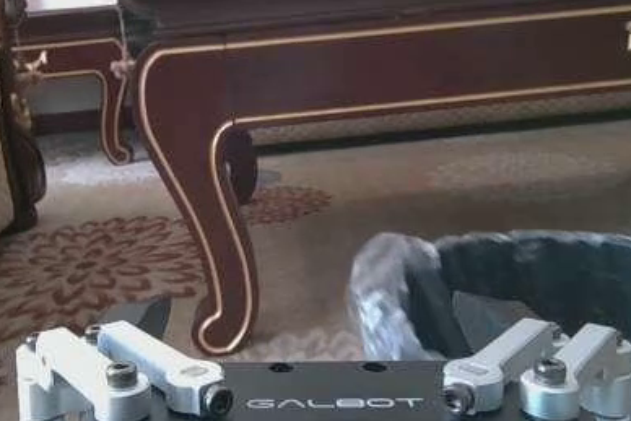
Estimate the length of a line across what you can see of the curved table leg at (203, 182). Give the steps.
True span ~ 39.8 cm
Edges: (171, 49), (242, 343)
Span in the image = sqrt((242 - 171)**2 + (343 - 49)**2) = 302 px
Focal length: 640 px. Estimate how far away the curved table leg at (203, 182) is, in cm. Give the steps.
Depth = focal length * true span / span in the image = 640 * 39.8 / 302 = 84.3 cm
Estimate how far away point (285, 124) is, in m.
0.802
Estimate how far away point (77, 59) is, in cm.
201.5
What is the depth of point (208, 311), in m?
0.857
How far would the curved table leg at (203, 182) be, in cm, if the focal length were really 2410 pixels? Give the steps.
Depth = focal length * true span / span in the image = 2410 * 39.8 / 302 = 317.6 cm
